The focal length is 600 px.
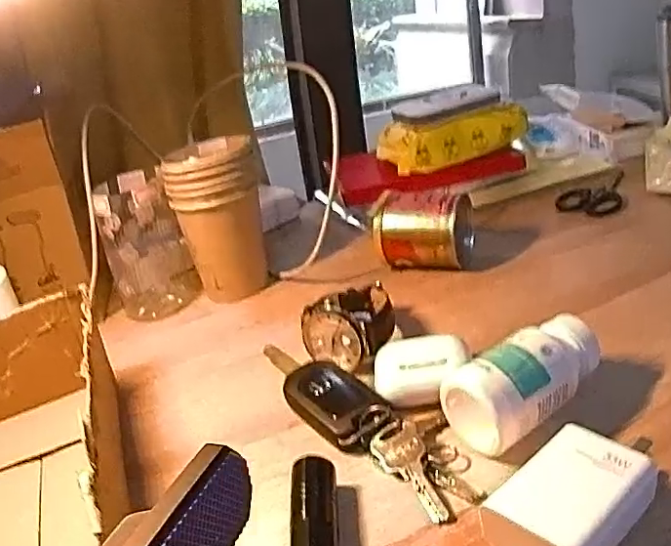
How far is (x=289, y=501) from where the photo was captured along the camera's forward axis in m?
0.267

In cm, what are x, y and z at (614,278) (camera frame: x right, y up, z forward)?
(19.0, -0.4, 38.1)

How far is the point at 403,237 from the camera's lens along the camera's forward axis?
0.426 m

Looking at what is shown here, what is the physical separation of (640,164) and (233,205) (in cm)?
41.1

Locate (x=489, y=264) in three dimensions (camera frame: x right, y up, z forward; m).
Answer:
(0.114, 0.007, 0.437)

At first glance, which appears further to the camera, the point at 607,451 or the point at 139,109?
the point at 139,109

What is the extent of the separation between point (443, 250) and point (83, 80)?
14.77 inches

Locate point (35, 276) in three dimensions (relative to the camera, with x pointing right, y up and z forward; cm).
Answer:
(-24.9, -0.3, 45.1)

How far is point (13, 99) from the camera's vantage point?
1.575ft

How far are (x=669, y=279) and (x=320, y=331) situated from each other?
0.234 meters

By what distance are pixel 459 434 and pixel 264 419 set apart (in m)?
0.111

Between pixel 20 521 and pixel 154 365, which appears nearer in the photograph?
pixel 20 521

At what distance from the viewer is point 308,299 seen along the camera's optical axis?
446 mm

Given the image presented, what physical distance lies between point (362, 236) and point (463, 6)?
212.3 centimetres

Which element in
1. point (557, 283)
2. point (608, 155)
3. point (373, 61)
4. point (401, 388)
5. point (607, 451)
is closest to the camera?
point (607, 451)

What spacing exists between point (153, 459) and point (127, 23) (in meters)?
0.403

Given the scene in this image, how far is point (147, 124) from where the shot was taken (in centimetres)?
56.2

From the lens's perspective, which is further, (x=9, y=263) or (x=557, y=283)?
(x=9, y=263)

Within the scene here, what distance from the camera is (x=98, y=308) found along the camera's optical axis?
47.1 cm

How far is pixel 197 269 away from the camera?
0.469 meters

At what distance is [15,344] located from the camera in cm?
35.3

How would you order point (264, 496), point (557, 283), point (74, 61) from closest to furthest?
point (264, 496) → point (557, 283) → point (74, 61)

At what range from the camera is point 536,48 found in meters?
2.213
